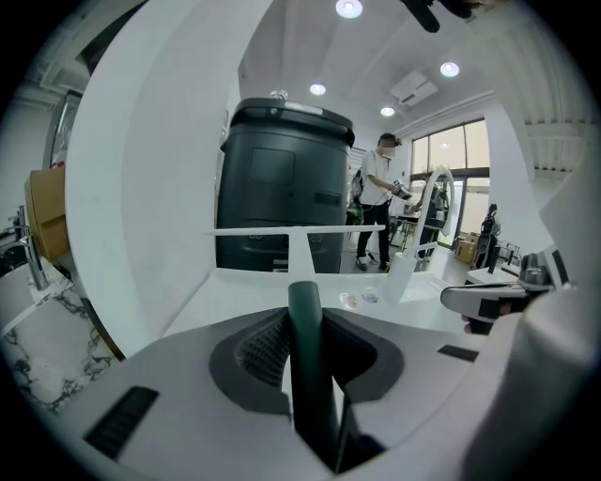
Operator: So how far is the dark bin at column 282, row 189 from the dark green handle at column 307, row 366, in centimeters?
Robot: Roughly 48.4 cm in a straight line.
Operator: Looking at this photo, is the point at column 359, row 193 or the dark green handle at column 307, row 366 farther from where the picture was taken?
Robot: It would be the point at column 359, row 193.
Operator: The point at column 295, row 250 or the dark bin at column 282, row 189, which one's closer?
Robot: The point at column 295, row 250, by the look of it.
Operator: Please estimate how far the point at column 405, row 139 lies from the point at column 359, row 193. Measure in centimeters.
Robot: Estimated: 564.6 cm.
